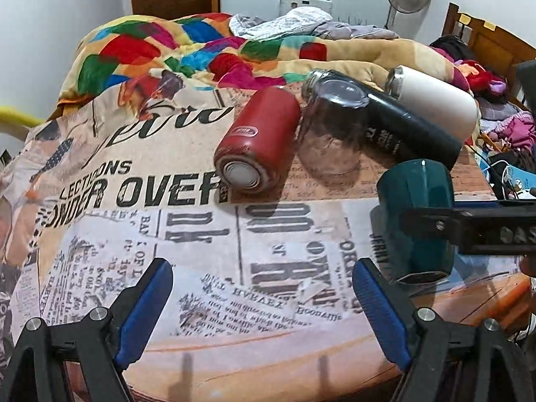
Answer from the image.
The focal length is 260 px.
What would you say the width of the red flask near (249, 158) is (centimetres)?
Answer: Approximately 5.6 cm.
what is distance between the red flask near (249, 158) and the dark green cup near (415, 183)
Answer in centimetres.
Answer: roughly 12.9 cm
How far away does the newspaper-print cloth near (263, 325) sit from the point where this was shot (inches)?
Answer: 6.6 in or so.
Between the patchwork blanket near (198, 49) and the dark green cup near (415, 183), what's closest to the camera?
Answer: It's the dark green cup.
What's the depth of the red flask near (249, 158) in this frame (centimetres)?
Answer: 20.1 cm from the camera.
